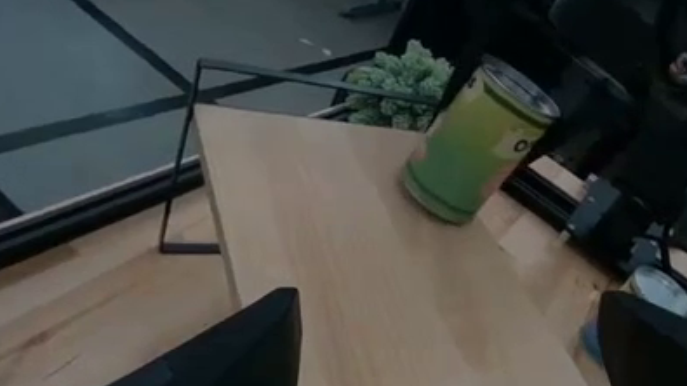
### Is point (487, 301) or point (89, 79) the nearer one? Tell me briefly.
The nearer to the camera, of point (487, 301) and point (89, 79), is point (487, 301).

### How far away from the viewer does the green-labelled can @ (479, 139) sit? Roughly is fine. Tell me briefly.
The green-labelled can @ (479, 139) sits 15 in from the camera.

### Which is further into the scene, point (479, 362) or point (301, 25)? Tell me briefly.
Of the pair point (479, 362) and point (301, 25), the one farther out is point (301, 25).

### What's the straight distance from the green-labelled can @ (479, 139) over to point (487, 301)? Roughly is fine. Tell me briefly.
The distance separating the green-labelled can @ (479, 139) and point (487, 301) is roughly 4 in.

### What distance is point (145, 374) from the camera at? Roughly is fine. Tell me briefly.
Seen from the camera, point (145, 374) lies at a depth of 3 in.

### Which of point (406, 345) and point (265, 18) is at the front, depth-wise? Tell me briefly.
From the camera's viewpoint, the closer of point (406, 345) and point (265, 18) is point (406, 345).

